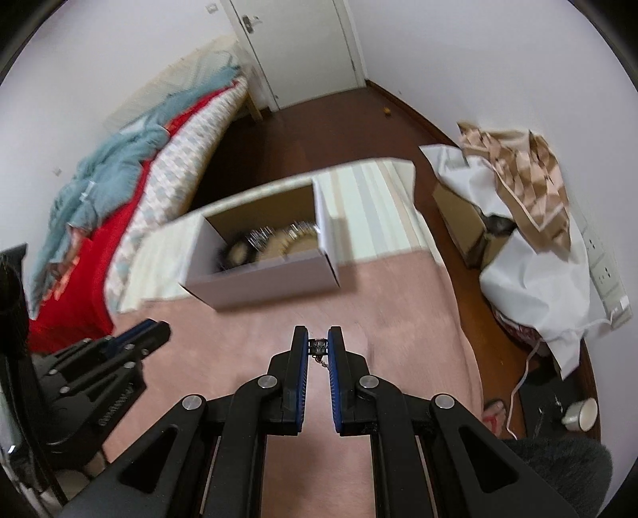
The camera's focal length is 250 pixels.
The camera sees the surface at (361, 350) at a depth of 24 cm.
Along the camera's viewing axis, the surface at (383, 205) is 34 cm out.
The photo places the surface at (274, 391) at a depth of 7 cm.
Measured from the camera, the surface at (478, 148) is 61 cm away.
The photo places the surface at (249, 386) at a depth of 7 cm.
